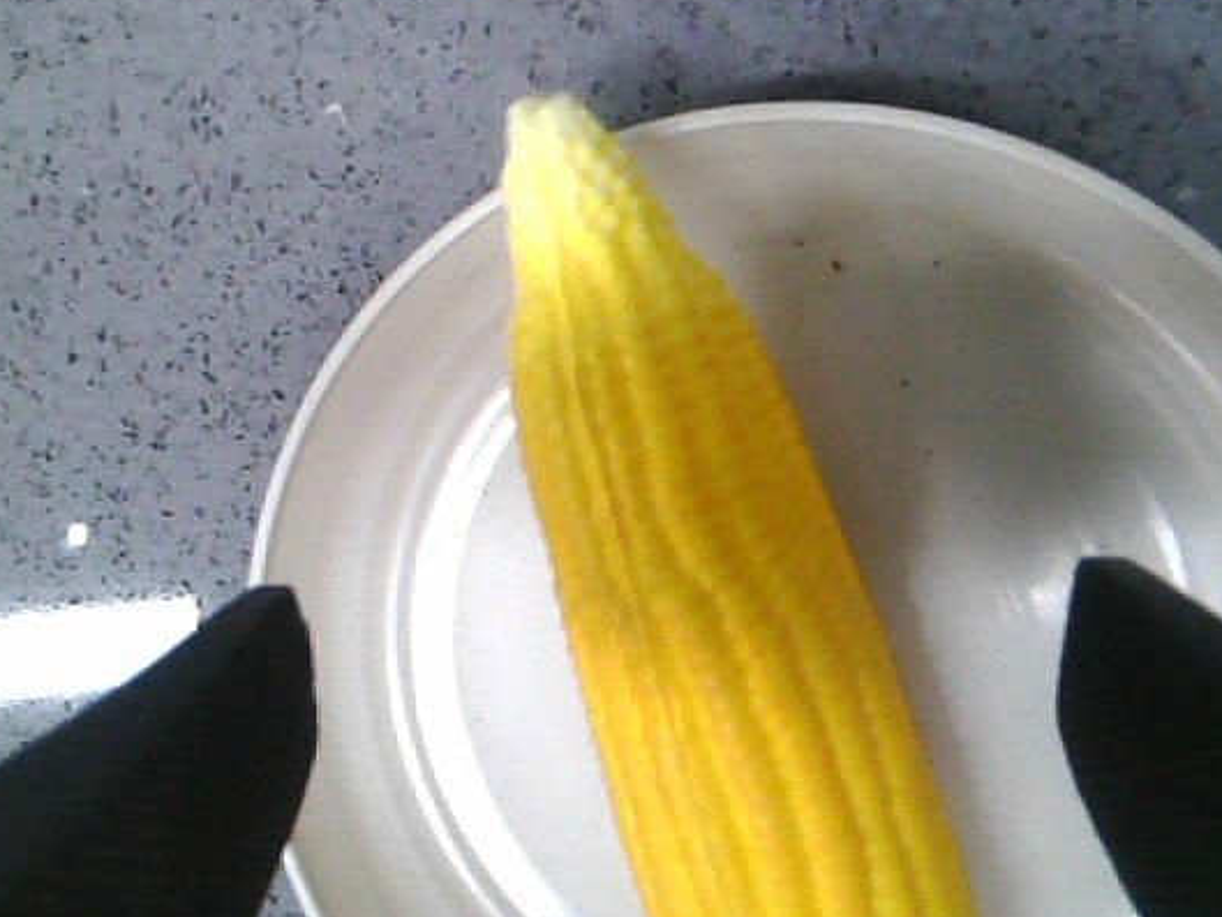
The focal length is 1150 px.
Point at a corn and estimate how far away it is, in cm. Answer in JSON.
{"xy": [786, 830], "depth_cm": 15.2}
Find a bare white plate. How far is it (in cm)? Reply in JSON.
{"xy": [1038, 379], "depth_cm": 19.1}
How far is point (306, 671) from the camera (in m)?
0.117
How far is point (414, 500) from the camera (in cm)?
21.6
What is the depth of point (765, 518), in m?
0.160
